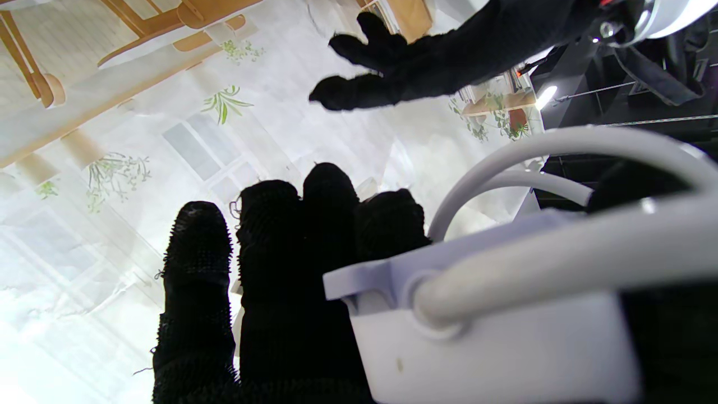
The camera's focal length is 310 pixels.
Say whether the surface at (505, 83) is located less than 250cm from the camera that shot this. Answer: Yep
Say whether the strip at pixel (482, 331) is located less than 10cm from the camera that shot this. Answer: Yep
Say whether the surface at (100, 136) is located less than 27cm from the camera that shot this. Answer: Nope
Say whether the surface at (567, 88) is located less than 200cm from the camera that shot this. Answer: Nope
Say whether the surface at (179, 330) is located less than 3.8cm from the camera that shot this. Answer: Nope
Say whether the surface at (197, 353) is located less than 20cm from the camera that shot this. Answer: Yep
